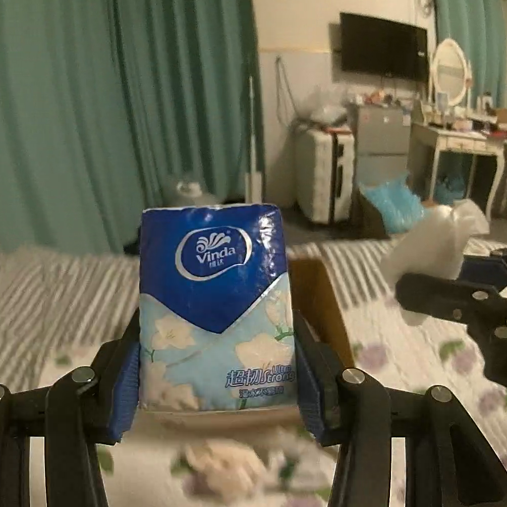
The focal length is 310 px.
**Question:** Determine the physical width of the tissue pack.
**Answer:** ~1.8 in

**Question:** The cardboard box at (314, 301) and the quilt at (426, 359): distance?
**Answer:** ~7.1 in

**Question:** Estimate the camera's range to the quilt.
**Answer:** ~12.6 in

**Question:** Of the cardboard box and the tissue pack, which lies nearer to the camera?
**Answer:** the tissue pack

